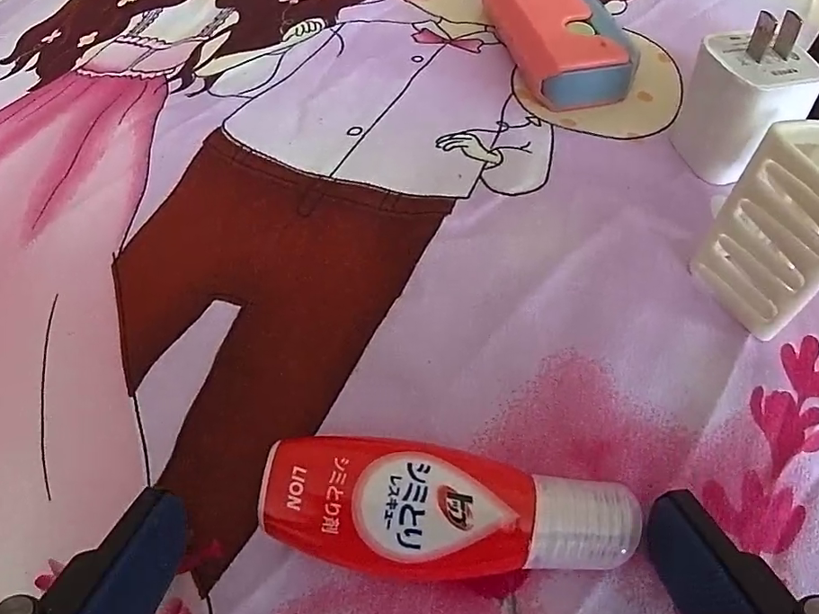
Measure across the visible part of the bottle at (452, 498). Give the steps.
Real size ≈ 2.5 cm
Endpoints: (443, 579), (459, 450)
Size in the image = sqrt((459 - 443)^2 + (579 - 450)^2) = 130 px
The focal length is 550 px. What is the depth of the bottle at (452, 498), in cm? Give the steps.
Depth = focal length * real size / size in the image = 550 * 2.5 / 130 = 10.6 cm
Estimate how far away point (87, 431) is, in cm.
12.3
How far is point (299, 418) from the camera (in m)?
0.12
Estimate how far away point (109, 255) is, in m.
0.14
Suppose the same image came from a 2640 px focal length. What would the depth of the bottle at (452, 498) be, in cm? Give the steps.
Depth = focal length * real size / size in the image = 2640 * 2.5 / 130 = 50.8 cm
